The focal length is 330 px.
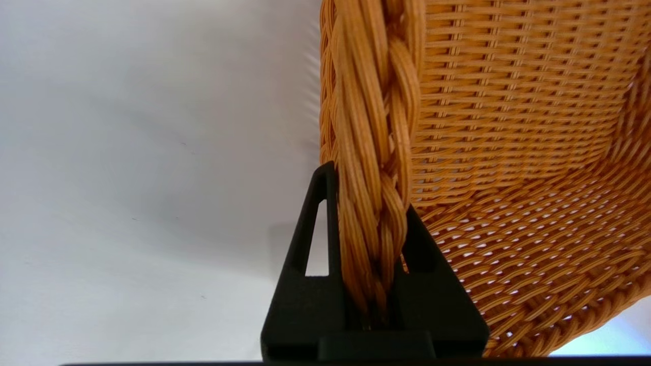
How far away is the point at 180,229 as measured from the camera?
0.17 metres

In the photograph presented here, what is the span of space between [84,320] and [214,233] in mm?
82

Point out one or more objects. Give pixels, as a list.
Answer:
- basket (509, 153)

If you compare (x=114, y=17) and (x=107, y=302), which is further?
(x=107, y=302)

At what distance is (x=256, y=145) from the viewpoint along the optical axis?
0.17m

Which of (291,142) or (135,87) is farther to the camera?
(291,142)

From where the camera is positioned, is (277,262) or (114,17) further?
(277,262)

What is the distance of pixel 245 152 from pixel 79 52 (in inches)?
3.06

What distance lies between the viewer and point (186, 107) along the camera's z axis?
15.1 centimetres

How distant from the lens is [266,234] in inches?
7.72

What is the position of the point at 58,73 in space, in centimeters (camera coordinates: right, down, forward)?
(-10.8, -4.5, 12.9)

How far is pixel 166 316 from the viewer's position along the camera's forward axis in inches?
7.61

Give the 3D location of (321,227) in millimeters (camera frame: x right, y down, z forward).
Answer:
(-6, 25, 208)

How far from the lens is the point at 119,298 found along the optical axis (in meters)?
0.18

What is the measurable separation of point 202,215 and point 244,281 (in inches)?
2.14

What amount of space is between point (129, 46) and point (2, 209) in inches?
3.53

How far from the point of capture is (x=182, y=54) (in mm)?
142

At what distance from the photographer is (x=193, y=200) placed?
170mm
